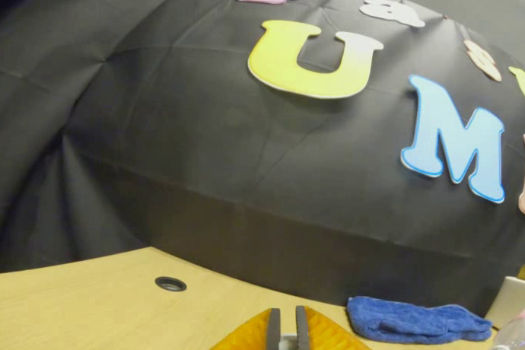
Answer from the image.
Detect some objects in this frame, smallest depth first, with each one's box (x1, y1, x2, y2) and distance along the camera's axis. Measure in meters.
1. blue towel: [347, 297, 492, 344], 0.385 m
2. blue letter M: [401, 75, 504, 203], 0.519 m
3. yellow letter U: [248, 20, 383, 99], 0.524 m

